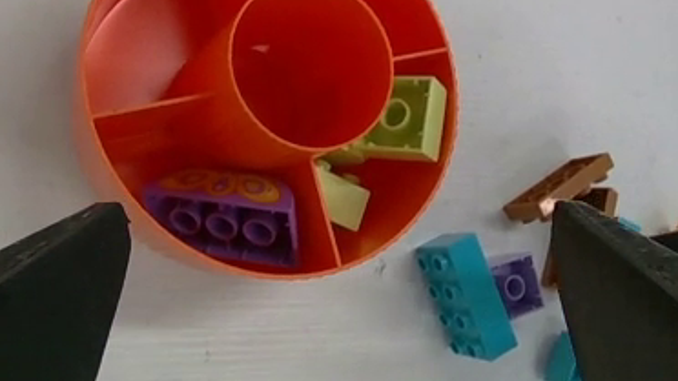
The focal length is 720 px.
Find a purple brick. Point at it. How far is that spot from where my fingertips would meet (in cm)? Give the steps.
Where the fingertips would meet: pixel (334, 217), depth ≈ 14.9 cm
Purple brick: pixel (513, 270), depth ≈ 39.4 cm
Ahead = object depth - fingertip depth = 39.4 - 14.9 = 24.5 cm
Right of the fingertips ≈ 8.9 cm
Down from the fingertips ≈ 5.6 cm
Total distance = sqrt(ahead^2 + right^2 + down^2) = sqrt(24.5^2 + 8.9^2 + 5.6^2) = 26.7 cm
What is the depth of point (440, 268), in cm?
36.6
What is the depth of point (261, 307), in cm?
34.3
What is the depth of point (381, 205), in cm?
30.4
